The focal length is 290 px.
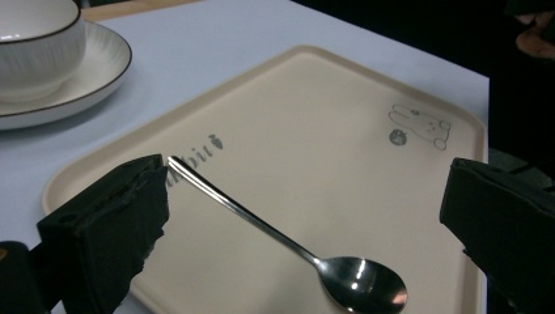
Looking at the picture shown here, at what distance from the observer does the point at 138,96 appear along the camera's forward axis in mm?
277

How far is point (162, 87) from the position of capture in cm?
29.7

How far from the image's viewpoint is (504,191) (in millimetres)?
69

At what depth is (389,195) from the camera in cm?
24.2

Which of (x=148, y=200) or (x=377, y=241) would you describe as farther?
(x=377, y=241)

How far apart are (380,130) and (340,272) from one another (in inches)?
7.19

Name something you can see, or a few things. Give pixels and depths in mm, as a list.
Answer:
- white bowl (35, 39): 188 mm
- beige tray (340, 131): 296 mm
- steel spoon (288, 242): 191 mm
- white saucer (98, 72): 278 mm

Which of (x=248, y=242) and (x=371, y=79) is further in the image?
(x=371, y=79)

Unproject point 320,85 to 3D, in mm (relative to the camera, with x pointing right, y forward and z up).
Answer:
(54, 359, 91)

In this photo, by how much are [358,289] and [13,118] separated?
254mm

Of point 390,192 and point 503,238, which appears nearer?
point 503,238

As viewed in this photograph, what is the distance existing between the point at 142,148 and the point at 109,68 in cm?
11.2

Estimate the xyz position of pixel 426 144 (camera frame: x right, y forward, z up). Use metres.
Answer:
(0.161, 0.307, 0.014)

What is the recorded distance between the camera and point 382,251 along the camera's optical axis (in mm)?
200

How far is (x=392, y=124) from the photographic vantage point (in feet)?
1.061

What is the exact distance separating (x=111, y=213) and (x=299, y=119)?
246 mm

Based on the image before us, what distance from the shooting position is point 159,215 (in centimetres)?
8.2

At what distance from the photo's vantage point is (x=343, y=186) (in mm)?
239
